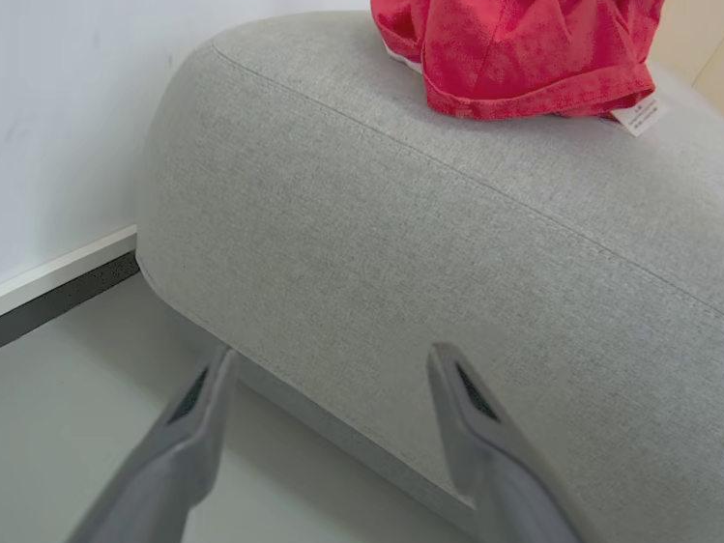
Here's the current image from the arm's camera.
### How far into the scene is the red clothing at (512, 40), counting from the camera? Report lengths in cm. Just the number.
30.2

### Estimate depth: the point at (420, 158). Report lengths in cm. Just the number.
31.3

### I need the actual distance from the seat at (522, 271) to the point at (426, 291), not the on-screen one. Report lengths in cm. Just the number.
5.8

